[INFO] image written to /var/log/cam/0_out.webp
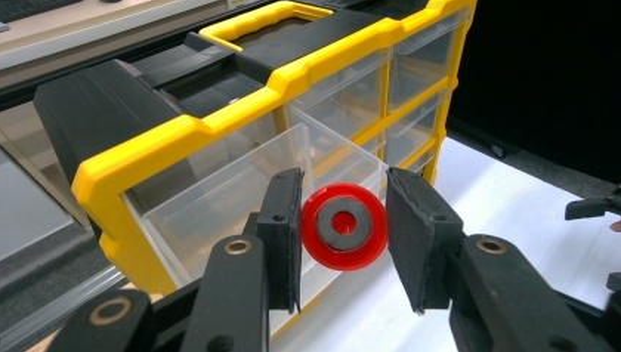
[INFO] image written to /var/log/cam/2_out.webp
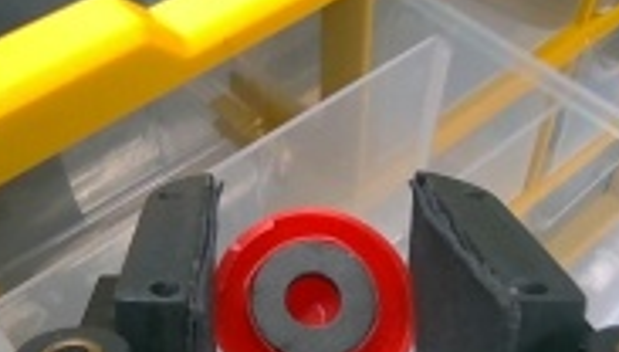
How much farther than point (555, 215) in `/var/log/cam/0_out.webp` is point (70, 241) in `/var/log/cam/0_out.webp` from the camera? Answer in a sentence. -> Point (70, 241) in `/var/log/cam/0_out.webp` is farther by 33.4 inches.
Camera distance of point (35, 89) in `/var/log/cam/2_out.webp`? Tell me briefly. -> Looks like 4.8 inches.
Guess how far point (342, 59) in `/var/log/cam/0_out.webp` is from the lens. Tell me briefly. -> Approximately 9.7 inches.
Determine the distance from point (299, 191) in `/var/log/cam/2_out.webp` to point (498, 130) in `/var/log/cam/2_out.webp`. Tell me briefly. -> Estimated: 2.0 inches.
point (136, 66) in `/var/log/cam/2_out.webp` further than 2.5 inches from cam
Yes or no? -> Yes.
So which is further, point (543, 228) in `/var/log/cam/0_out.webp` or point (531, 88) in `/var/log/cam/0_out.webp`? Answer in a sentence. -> Point (531, 88) in `/var/log/cam/0_out.webp` lies farther out.
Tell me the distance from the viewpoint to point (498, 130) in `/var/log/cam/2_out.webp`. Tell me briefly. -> Estimated at 6.9 inches.
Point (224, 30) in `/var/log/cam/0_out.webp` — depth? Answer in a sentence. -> It's roughly 12.0 inches from the lens.
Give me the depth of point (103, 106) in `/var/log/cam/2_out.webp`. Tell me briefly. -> Somewhere near 5.3 inches.
